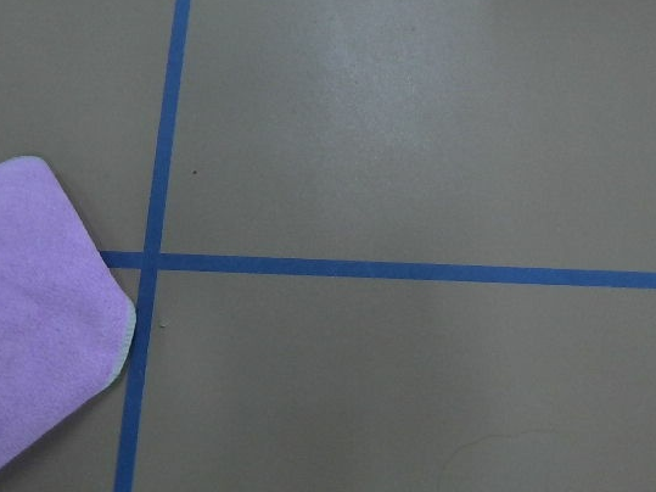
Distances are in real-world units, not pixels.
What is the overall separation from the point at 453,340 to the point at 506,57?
190 mm

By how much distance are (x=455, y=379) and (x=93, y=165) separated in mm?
256

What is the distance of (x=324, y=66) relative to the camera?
1.206ft

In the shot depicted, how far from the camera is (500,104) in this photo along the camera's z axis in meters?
0.36

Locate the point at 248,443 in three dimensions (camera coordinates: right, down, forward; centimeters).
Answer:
(-4.4, 11.1, 31.9)

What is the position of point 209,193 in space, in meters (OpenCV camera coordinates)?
(-0.073, -0.033, 0.349)

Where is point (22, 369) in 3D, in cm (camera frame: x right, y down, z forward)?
(-15.5, 6.3, 29.0)

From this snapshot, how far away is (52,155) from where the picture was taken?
353 millimetres

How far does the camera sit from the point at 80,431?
0.32 meters

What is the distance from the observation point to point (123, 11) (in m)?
0.38

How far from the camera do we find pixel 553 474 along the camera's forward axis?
1.041ft

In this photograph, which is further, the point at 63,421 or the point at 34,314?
the point at 63,421

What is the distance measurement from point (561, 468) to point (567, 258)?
121 mm

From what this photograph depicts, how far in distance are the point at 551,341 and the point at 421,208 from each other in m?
0.11

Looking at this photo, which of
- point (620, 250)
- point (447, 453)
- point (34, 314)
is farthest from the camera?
point (620, 250)

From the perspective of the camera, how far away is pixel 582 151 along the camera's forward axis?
357 millimetres

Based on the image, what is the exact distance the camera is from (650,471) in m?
0.32

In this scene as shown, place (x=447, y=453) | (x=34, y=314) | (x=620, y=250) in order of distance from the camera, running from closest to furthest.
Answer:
(x=34, y=314) → (x=447, y=453) → (x=620, y=250)

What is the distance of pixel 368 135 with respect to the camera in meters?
0.36

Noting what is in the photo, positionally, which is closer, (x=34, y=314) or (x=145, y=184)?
(x=34, y=314)

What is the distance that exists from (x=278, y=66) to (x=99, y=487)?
273 millimetres

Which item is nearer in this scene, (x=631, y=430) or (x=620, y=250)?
(x=631, y=430)

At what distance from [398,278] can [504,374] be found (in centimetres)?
8.3
